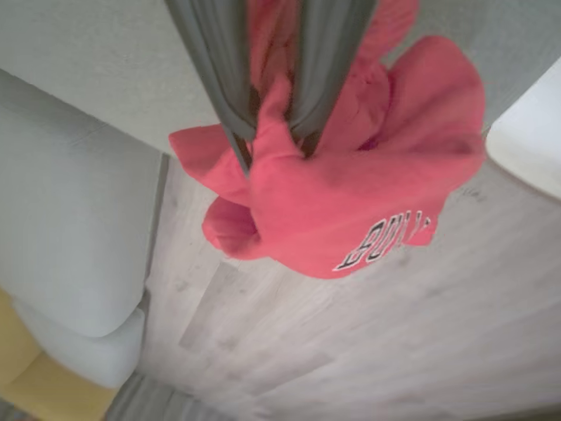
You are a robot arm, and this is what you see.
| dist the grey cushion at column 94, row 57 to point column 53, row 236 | 0.53 m |
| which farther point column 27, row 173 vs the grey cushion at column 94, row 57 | point column 27, row 173 |
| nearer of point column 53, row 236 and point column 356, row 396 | point column 53, row 236 |
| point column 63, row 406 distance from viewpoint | 1.91 m |
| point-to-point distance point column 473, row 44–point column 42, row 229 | 0.83 m |
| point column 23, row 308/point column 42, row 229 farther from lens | point column 23, row 308 |
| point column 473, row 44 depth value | 0.21 m |
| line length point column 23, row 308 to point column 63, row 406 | 1.18 m |
